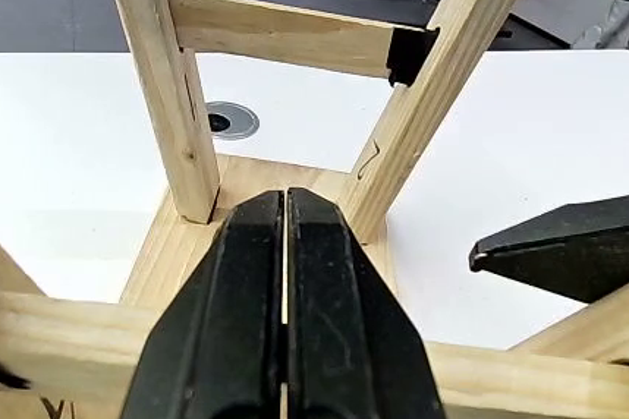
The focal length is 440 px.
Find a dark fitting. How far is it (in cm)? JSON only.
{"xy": [412, 54], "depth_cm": 20.7}
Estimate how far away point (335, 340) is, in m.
0.060
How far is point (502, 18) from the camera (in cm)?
19.0
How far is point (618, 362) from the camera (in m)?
0.095
